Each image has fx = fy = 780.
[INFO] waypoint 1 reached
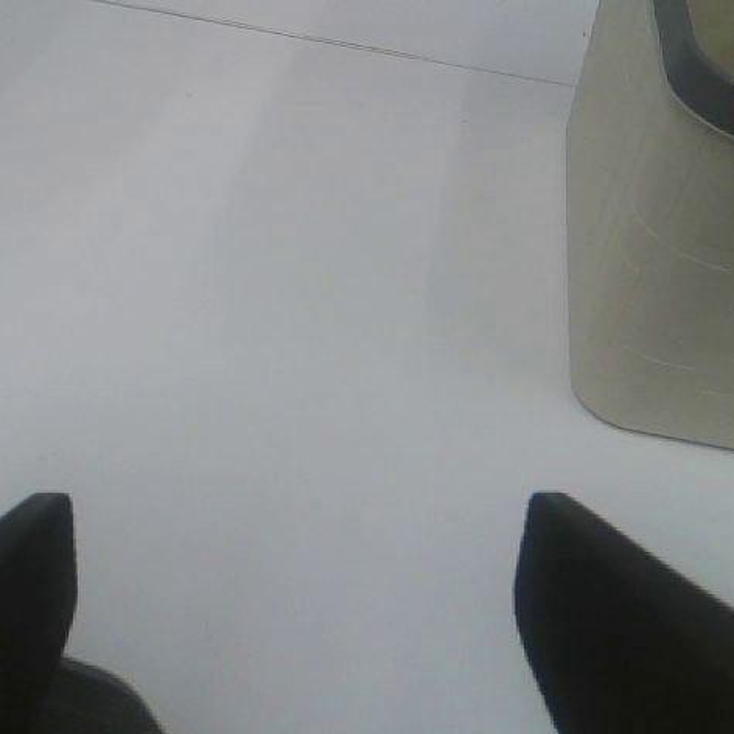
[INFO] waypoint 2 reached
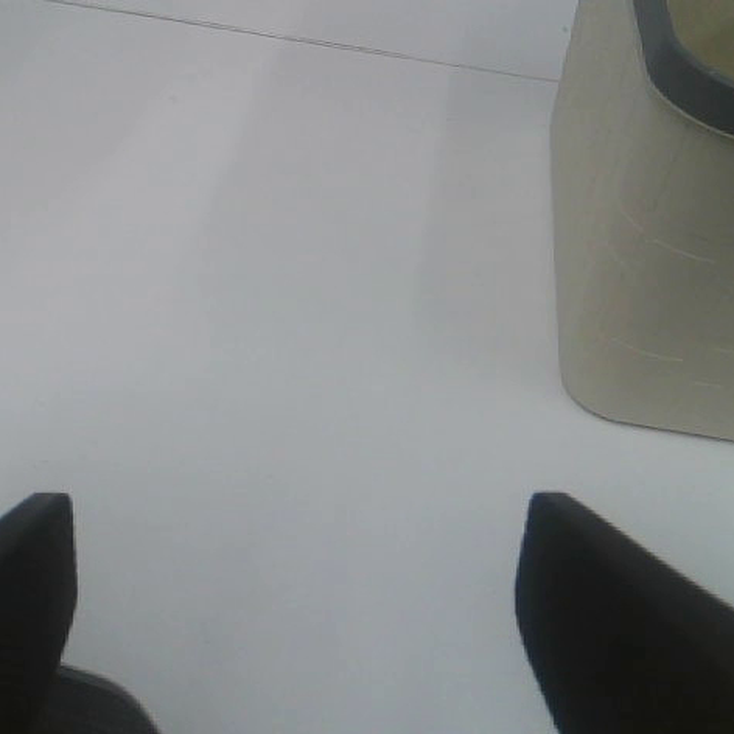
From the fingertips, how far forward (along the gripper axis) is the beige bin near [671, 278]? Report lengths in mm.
230
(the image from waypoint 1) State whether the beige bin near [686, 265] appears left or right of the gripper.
right
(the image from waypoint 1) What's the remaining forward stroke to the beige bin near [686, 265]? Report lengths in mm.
221
